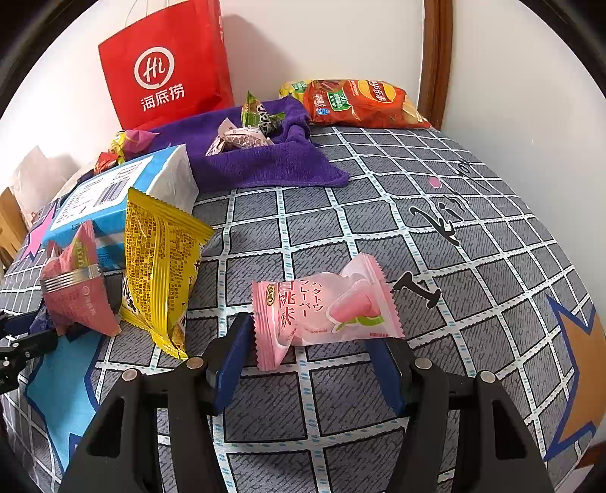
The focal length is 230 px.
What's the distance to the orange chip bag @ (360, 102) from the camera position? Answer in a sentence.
The distance between the lens and the orange chip bag @ (360, 102) is 28.2 cm.

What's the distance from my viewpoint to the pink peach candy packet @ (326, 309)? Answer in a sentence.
The pink peach candy packet @ (326, 309) sits 9.9 cm from the camera.

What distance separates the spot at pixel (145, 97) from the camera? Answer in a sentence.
In camera coordinates, the spot at pixel (145, 97) has a depth of 27.0 cm.

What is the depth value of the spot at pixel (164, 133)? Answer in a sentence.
The spot at pixel (164, 133) sits 30.6 cm from the camera.

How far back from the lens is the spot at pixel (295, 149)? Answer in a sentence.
The estimated depth of the spot at pixel (295, 149) from the camera is 18.3 cm.

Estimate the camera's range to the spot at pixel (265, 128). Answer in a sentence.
The range from the camera to the spot at pixel (265, 128) is 26.4 cm.

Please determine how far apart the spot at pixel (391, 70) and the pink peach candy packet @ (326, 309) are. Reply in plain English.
Straight-line distance, the spot at pixel (391, 70) to the pink peach candy packet @ (326, 309): 59.1 cm.

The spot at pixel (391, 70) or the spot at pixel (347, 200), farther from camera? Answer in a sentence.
Of the spot at pixel (391, 70) and the spot at pixel (347, 200), the one with the larger depth is the spot at pixel (391, 70).

